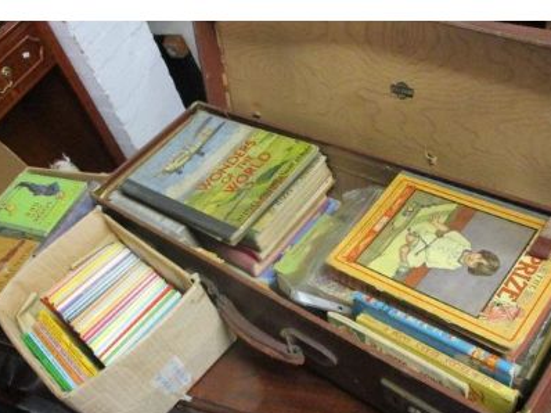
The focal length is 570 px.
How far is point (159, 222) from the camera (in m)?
0.91
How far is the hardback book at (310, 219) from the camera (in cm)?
89.0
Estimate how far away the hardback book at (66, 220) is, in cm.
100.8
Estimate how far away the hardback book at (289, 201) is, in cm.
88.1
